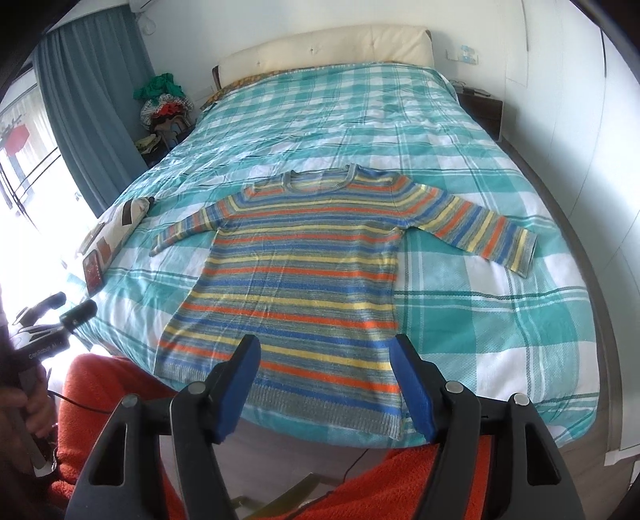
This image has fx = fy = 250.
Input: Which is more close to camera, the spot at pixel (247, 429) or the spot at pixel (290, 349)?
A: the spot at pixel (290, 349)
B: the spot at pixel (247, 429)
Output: A
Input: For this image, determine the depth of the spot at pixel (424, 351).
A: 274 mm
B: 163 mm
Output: A
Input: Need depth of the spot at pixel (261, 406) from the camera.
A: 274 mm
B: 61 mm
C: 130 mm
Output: A
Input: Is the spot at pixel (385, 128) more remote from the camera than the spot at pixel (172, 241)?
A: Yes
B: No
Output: A
